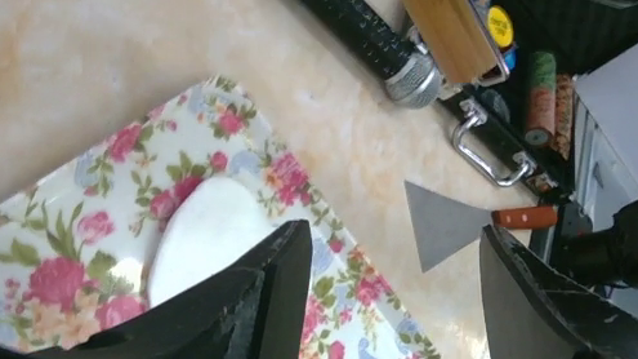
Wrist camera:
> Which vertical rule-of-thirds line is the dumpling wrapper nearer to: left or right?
left
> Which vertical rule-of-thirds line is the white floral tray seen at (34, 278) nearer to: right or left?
left
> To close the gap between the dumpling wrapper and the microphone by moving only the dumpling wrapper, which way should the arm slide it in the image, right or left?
right
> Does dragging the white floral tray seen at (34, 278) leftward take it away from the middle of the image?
yes
